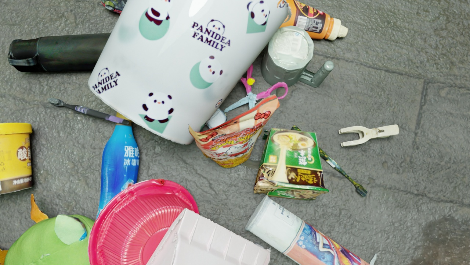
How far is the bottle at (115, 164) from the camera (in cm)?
60.0
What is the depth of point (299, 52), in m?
0.571
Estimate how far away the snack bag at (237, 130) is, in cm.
54.0
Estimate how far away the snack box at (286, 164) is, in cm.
59.0
